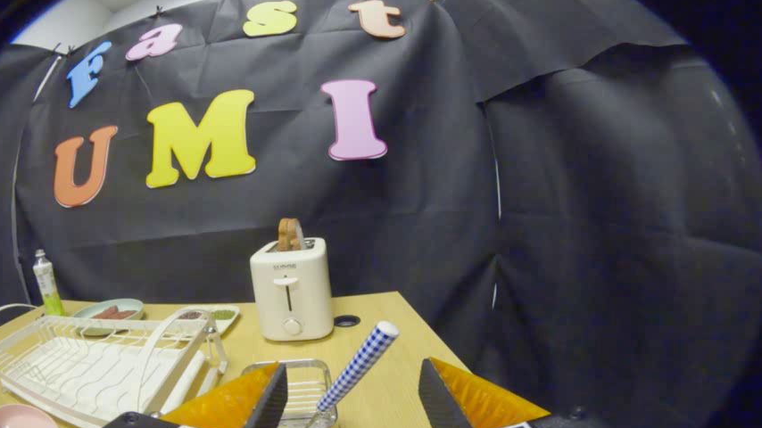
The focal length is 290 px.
The toaster is roughly 122 millimeters across.
A string stretched from the toaster at (292,290) to the spoon at (354,368) would measure 292 millimeters.
Between the spoon and the toaster, the greater distance from the camera belongs to the toaster.
